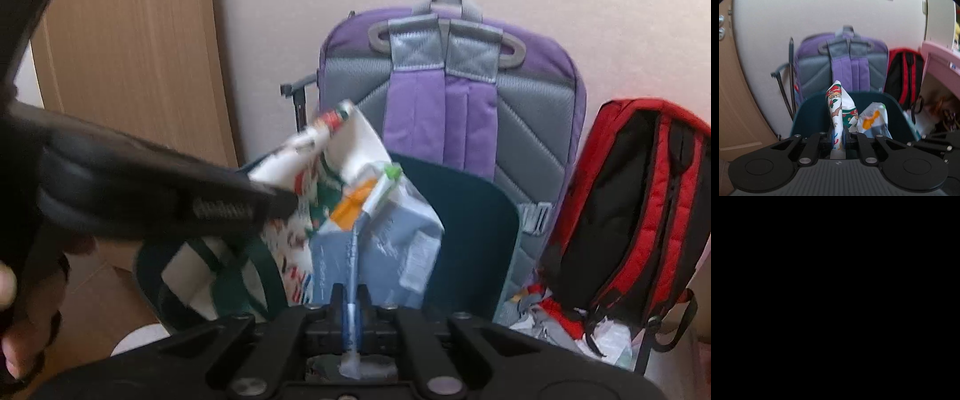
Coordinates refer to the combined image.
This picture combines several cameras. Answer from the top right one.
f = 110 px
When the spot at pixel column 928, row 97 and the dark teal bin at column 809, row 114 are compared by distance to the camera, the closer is the dark teal bin at column 809, row 114.
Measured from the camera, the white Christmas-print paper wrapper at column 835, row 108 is 5.9 inches away.
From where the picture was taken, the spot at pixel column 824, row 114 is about 11.8 inches away.
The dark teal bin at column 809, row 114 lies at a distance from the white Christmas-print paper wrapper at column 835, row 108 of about 5.4 inches.
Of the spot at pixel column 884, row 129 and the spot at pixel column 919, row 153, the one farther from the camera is the spot at pixel column 884, row 129.
